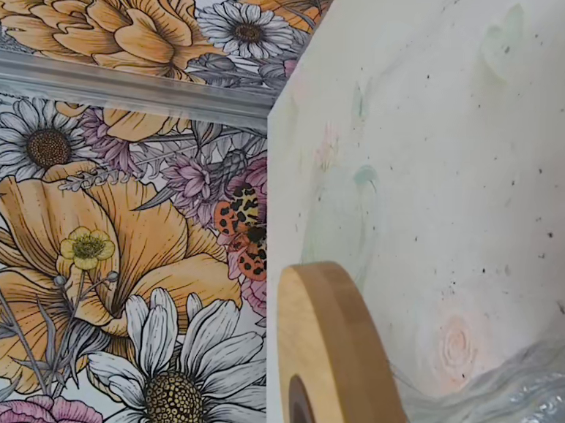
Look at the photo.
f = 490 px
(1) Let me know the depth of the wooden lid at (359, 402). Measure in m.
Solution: 0.083
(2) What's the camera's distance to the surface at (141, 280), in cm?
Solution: 81.6
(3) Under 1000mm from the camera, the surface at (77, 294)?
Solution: yes
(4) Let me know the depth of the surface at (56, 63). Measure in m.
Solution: 0.816
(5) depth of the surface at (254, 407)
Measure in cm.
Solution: 81.1
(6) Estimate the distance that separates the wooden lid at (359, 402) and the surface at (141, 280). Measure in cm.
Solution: 76.6
